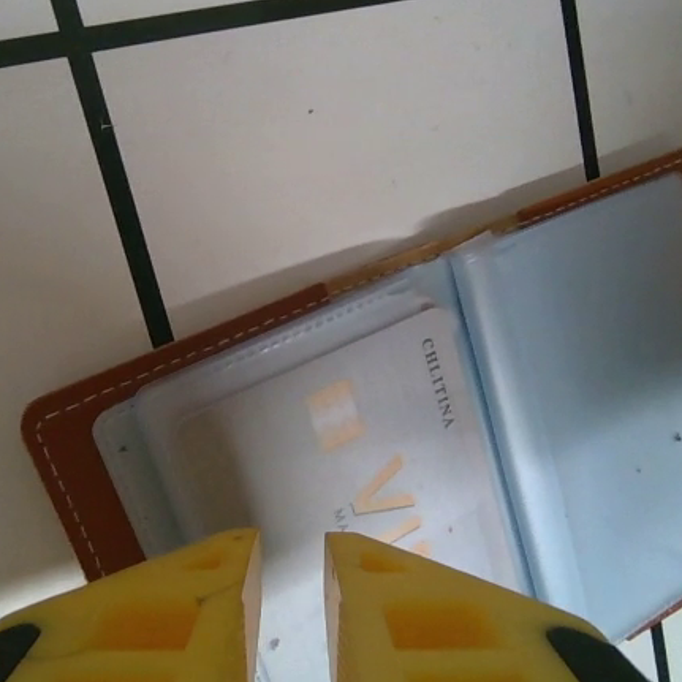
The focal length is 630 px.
sideways offset the pale VIP card at x=361, y=440 vs gripper
0.5 in right
Where along the depth axis is the brown card holder at x=59, y=420, counting from the camera?
1. 4.0 in 2. 2.3 in 3. 6.9 in
1. 4.0 in
how far should the hand go to the side and up or down to be in front of the brown card holder at x=59, y=420
1. 1.5 in left, 0.6 in up 2. 1.5 in right, 0.6 in up
1. 1.5 in left, 0.6 in up
By how much should the gripper move forward to bring its tips level with the pale VIP card at x=361, y=440?
0.9 in
I'd like to know the vertical offset, gripper frame, from my fingers' line to the pale VIP card at x=361, y=440.
0.2 in up
